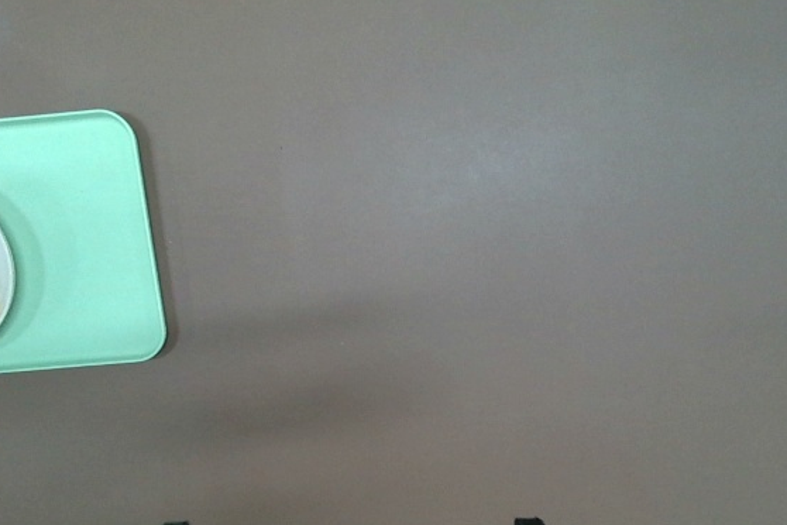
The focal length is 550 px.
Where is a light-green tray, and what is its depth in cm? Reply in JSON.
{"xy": [55, 177], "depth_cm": 57.2}
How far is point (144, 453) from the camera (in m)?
0.63
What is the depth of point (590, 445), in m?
0.62
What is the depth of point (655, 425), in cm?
61.1
